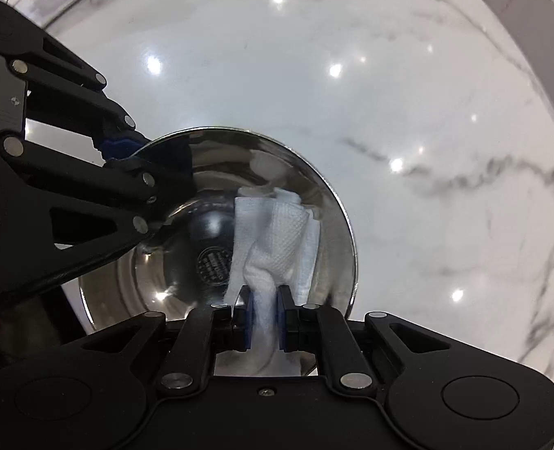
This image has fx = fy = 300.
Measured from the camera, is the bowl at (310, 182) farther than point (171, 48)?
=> Nope
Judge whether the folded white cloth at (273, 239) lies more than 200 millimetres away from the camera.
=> Nope
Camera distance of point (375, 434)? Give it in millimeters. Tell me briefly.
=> Maybe 42 millimetres.
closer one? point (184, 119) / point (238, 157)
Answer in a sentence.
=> Point (238, 157) is the nearer one.
